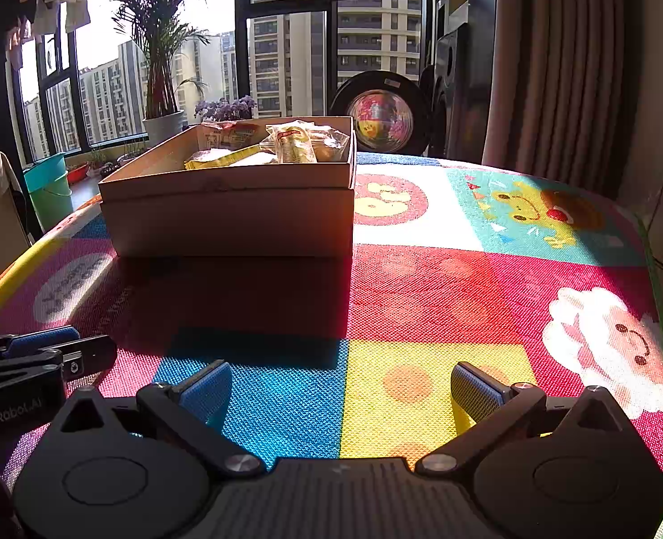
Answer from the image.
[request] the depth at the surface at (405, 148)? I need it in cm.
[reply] 152.1 cm, roughly.
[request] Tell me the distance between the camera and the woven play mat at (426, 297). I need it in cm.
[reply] Depth: 20.4 cm.
